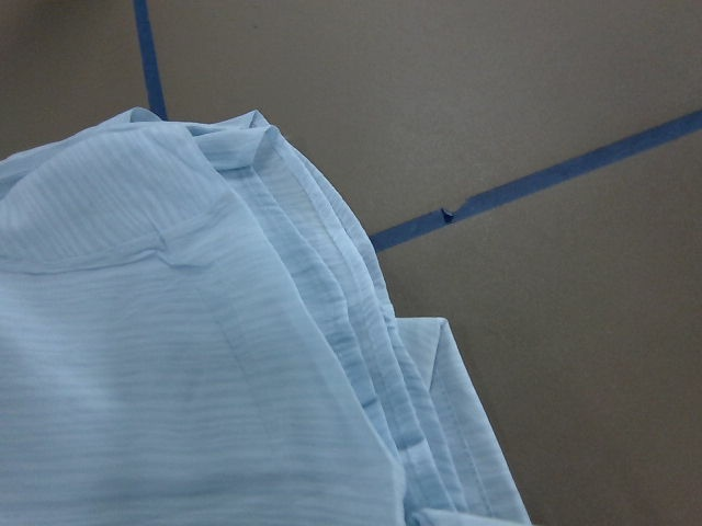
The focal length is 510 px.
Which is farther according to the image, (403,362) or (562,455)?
(403,362)

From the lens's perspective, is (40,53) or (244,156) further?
(40,53)

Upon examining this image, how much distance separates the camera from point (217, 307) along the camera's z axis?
22.7 centimetres

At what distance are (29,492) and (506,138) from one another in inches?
10.43

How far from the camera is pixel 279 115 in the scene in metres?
0.291

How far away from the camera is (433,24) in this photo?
301mm

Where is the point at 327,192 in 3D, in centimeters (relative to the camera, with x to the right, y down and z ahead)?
(-1.3, -3.5, 25.5)

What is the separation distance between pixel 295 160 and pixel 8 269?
0.160 m

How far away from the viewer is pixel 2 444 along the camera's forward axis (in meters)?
0.215

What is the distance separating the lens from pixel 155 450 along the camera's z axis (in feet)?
0.664

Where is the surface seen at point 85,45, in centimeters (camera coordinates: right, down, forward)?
(-19.1, -15.5, 36.1)

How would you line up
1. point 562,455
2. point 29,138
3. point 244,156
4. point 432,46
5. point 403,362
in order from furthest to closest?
point 29,138, point 432,46, point 244,156, point 403,362, point 562,455

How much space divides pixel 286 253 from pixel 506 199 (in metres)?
0.105

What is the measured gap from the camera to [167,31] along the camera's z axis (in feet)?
1.147

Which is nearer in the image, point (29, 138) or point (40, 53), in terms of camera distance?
point (29, 138)

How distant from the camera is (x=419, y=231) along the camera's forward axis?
235mm

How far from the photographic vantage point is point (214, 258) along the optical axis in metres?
0.238

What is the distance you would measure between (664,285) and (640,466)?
7.2 cm

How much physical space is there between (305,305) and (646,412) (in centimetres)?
13.8

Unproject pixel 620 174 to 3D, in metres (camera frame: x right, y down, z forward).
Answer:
(0.122, -0.039, 0.230)

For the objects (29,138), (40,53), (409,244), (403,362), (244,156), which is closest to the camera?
(403,362)

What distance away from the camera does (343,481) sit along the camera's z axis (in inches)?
7.36

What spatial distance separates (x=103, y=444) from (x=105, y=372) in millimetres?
31
